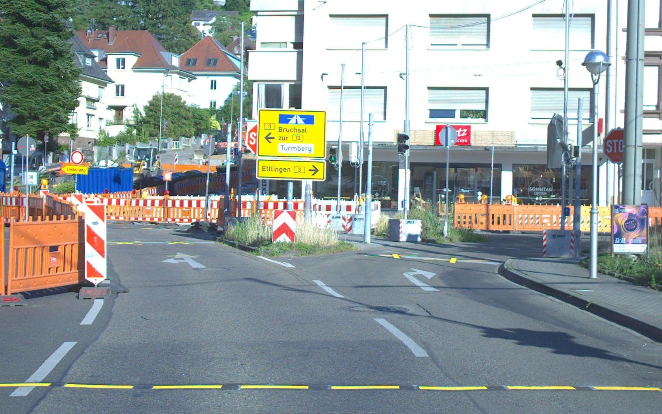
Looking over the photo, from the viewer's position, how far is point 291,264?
23.4 metres

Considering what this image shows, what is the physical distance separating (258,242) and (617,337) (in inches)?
664

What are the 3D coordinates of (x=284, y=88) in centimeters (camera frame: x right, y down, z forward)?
(-199, -515, 5383)

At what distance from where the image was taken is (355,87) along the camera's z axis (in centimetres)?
4976

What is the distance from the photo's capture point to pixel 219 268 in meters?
22.3

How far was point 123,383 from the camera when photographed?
9.38 metres

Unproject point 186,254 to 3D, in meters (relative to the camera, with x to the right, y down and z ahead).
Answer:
(-3.16, 1.13, 26.14)

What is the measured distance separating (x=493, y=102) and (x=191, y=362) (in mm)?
39410

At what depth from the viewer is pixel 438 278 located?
20569 mm

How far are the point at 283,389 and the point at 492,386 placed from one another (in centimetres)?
166

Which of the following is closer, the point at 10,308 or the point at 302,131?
the point at 10,308

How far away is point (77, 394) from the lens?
28.4ft

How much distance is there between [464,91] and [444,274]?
28.3m

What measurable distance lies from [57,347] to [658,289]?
9772 mm

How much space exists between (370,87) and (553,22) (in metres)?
7.92

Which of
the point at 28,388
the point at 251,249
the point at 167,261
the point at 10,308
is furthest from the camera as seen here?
the point at 251,249

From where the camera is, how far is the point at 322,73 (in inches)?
1959

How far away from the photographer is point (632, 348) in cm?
1176

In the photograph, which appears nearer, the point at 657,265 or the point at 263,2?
the point at 657,265

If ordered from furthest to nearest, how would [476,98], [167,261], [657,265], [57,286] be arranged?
[476,98] > [167,261] > [657,265] > [57,286]

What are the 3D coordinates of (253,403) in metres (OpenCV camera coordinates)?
(-0.53, 1.42, 8.43)

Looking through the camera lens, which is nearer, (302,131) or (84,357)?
(84,357)

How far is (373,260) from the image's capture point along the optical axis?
24.9 meters
